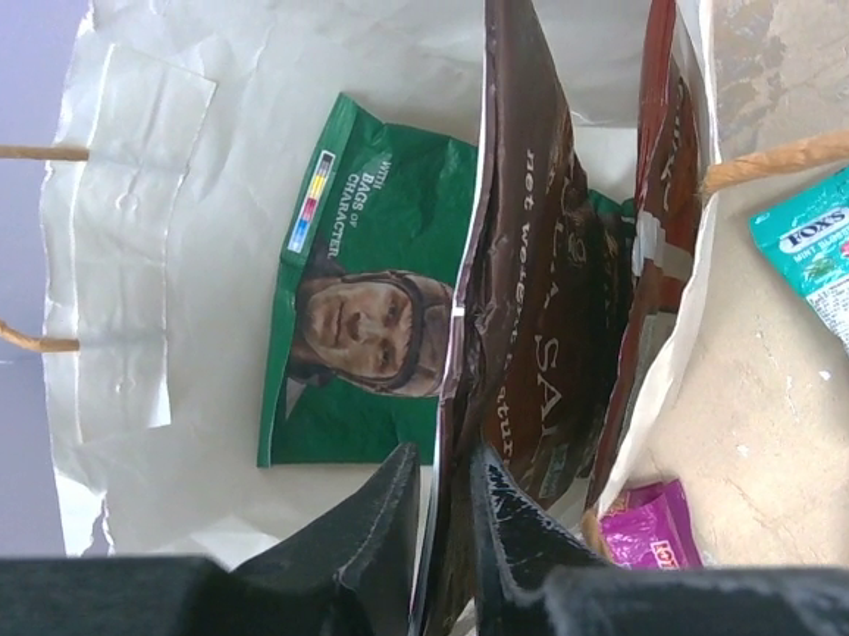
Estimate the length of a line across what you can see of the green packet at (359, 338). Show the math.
Physical span ≈ 18.8 cm
Edge pixels: (340, 462), (393, 125)
Span in pixels = sqrt((393 - 340)^2 + (462 - 125)^2) = 341 px
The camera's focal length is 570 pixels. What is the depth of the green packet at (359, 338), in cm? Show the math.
Distance from the camera = focal length * physical span / span in pixels = 570 * 18.8 / 341 = 31.4 cm
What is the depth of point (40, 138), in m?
0.41
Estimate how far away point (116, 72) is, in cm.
20.3
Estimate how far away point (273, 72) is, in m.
0.24
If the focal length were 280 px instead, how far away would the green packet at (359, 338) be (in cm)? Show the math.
Distance from the camera = focal length * physical span / span in pixels = 280 * 18.8 / 341 = 15.4 cm
